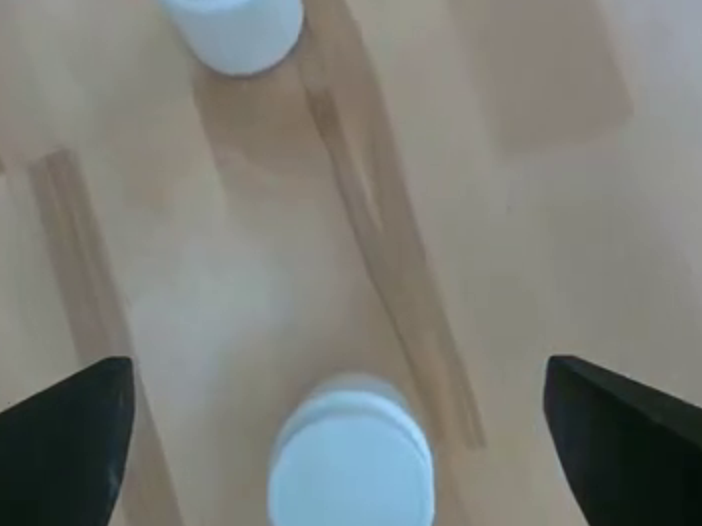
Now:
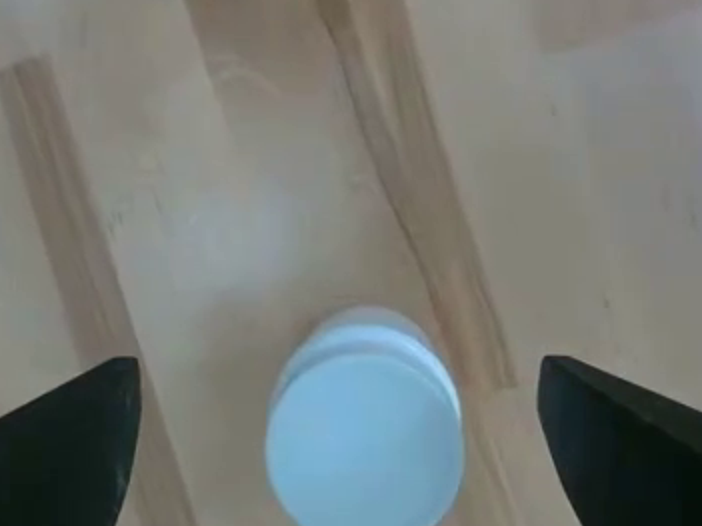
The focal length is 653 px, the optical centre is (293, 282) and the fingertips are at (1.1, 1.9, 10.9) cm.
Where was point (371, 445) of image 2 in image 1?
[357, 491]
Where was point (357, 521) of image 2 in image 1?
out of view
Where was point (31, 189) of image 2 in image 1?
[55, 263]
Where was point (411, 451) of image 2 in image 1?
[390, 497]
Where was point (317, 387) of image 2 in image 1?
[311, 441]
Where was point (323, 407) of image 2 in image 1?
[317, 458]
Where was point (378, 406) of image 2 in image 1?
[364, 459]
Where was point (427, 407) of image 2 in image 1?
[406, 461]
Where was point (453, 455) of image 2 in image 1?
[425, 502]
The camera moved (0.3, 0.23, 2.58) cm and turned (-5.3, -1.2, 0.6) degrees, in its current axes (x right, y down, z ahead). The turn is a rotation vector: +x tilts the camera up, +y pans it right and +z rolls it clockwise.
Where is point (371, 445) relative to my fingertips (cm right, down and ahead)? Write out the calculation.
Match in image 1: (357, 491)
Lens distortion: small
Without the rotation = (357, 491) rotated by (5.3, 1.2, -0.6) degrees = (371, 426)
Parallax in y = 426 - 445 = -19 px
Pixels from centre = 426 - 282 = 144 px
Depth = (focal length * move down - pixels from centre * move ahead) / parallax = (653 * 0.23 - 144 * 2.58) / (-19) = (150.19 - 371.52) / (-19) = -221.33 / (-19) = 11.6 cm
Right of the camera = (x - centre x) * depth / focal length = (371 - 293) * 11.6 / 653 = 1.4 cm
Down from the camera = (y - centre y) * depth / focal length = (445 - 282) * 11.6 / 653 = 2.9 cm
Offset = (right, down, depth) - fingertips = (1.4, 2.9, 11.6) - (1.1, 1.9, 10.9) = (0.3, 1.0, 0.7) cm
Between the fingers? maybe
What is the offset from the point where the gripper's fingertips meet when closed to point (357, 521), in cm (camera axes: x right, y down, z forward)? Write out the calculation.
Match in image 1: out of view, so can't triangulate
Depth ~ 11.6 cm
Right of the camera = (x - centre x) * depth / focal length = (357 - 293) * 11.6 / 653 = 1.1 cm
Down from the camera = (y - centre y) * depth / focal length = (521 - 282) * 11.6 / 653 = 4.2 cm
Offset = (right, down, depth) - fingertips = (1.1, 4.2, 11.6) - (1.1, 1.9, 10.9) = (0.0, 2.3, 0.7) cm
Between the fingers? no
